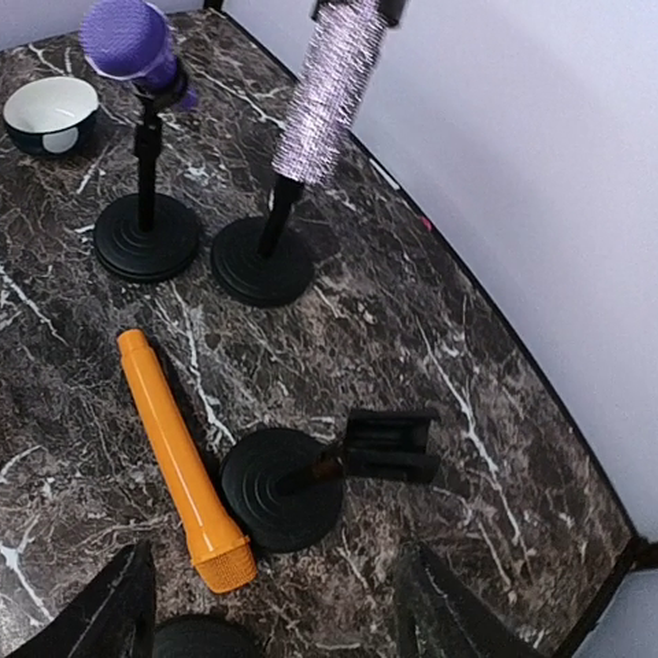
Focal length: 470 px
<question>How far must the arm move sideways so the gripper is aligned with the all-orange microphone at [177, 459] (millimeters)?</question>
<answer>Left by 77 mm</answer>
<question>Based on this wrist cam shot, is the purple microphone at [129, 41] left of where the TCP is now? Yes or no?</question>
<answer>Yes</answer>
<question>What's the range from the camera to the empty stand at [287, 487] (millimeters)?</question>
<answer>Roughly 359 mm</answer>
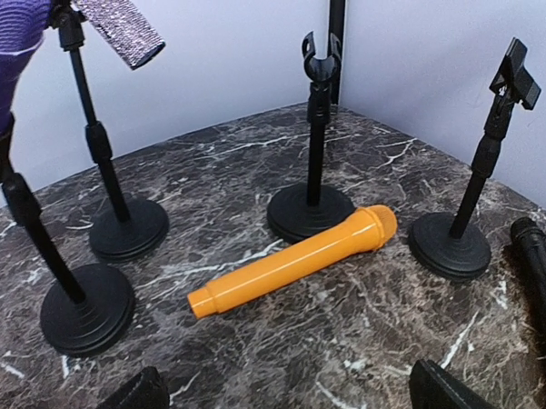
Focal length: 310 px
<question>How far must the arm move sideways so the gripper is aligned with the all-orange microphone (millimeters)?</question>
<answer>Right by 8 mm</answer>
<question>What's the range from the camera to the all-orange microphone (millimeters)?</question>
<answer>Roughly 296 mm</answer>
